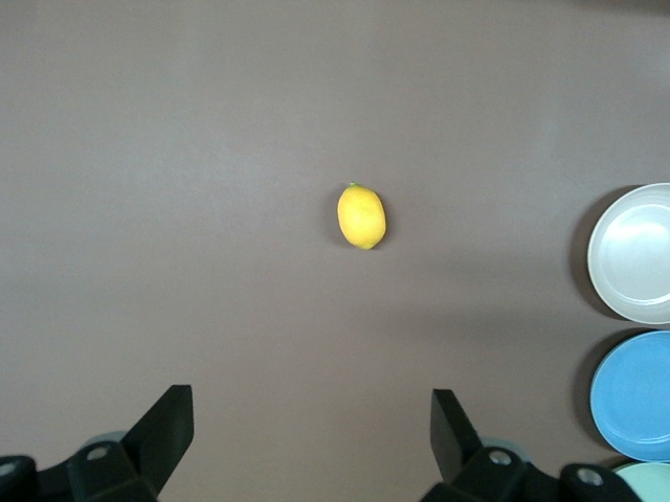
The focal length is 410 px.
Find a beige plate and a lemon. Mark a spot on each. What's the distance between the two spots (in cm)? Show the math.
Beige plate: at (632, 251), depth ≈ 57.5 cm
Lemon: at (361, 218), depth ≈ 53.1 cm
Gap across the image ≈ 39.3 cm
Depth gap = 57.5 - 53.1 = 4.4 cm
Total distance = sqrt(gap across the image^2 + depth gap^2) = sqrt(39.3^2 + 4.4^2) = 39.5 cm
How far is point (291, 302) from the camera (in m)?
0.60
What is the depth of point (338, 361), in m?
0.61
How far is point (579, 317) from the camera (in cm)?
59.5
